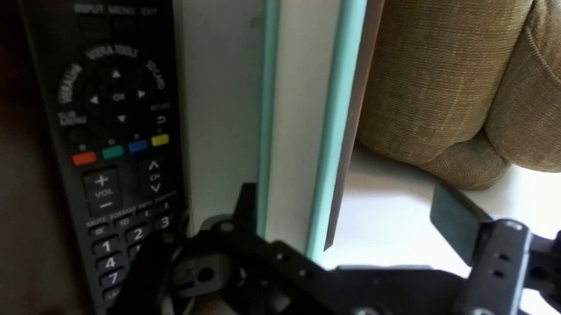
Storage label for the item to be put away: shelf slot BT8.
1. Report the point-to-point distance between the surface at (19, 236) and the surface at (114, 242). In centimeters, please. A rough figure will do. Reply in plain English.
approx 4 cm
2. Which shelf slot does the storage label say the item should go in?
The item should go in shelf slot BT8.
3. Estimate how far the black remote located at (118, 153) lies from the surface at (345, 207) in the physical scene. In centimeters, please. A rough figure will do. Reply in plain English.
Approximately 40 cm.
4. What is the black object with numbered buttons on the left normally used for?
It is normally used to control a television or similar device from a distance.
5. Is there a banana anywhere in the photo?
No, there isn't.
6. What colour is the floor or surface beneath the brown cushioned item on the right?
White
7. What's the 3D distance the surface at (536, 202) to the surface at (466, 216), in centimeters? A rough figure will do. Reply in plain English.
Approximately 54 cm.
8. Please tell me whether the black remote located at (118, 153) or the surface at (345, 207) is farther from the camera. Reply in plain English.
My answer is the surface at (345, 207).
